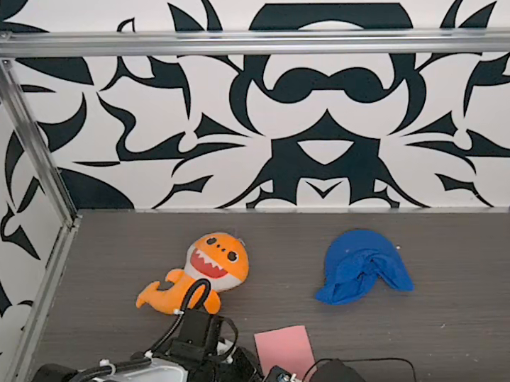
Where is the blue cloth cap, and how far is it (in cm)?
(354, 262), 106.5 cm
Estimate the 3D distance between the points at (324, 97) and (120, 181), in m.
0.497
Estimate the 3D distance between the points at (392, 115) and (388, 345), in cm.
46.8
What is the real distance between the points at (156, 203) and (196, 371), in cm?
65.3
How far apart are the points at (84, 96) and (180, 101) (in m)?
0.189
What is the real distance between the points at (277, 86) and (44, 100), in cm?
45.9
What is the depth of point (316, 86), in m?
1.043
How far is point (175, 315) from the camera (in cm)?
79.6
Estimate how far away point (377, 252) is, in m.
1.067
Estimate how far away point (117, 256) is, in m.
1.205
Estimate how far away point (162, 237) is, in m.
1.264
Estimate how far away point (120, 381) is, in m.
0.516
